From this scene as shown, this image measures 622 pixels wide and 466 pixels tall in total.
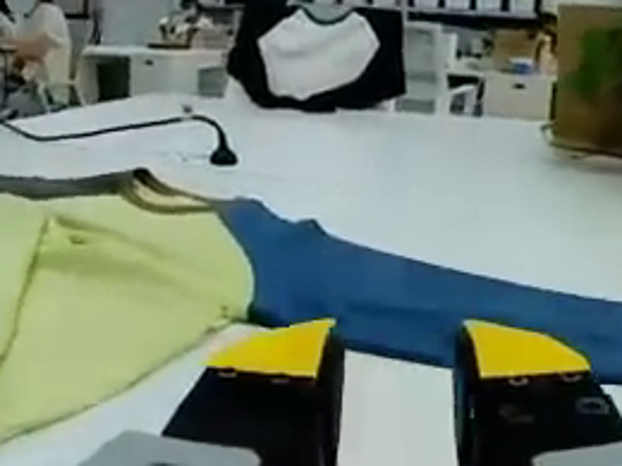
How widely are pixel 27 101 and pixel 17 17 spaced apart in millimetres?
466

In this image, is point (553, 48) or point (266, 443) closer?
point (266, 443)

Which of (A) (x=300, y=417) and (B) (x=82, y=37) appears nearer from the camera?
(A) (x=300, y=417)

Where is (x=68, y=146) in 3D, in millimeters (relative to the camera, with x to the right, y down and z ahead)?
(-378, -108, 711)

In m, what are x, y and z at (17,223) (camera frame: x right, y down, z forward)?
(-0.253, 0.009, 0.386)

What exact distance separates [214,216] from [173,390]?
0.802 ft

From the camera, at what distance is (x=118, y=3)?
5.857m

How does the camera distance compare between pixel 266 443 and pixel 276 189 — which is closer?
pixel 266 443

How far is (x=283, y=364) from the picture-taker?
0.332 ft

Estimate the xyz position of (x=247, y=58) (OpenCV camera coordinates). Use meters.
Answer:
(-0.174, -0.447, 1.260)

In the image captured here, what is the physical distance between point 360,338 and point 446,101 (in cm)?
226.2

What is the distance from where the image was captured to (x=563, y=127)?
0.780 m

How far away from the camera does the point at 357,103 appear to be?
1.159m

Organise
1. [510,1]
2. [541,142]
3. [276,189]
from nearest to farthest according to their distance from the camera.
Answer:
[276,189]
[541,142]
[510,1]

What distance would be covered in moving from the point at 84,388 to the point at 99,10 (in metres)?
7.012

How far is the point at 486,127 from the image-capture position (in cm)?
96.0

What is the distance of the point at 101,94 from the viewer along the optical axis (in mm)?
3883

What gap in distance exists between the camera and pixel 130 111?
1034 millimetres

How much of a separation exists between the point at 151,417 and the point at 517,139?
80.4 centimetres

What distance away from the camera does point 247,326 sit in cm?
30.7

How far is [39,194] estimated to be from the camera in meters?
0.488

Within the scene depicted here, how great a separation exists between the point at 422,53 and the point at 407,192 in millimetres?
1929

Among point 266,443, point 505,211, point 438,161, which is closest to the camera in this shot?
point 266,443
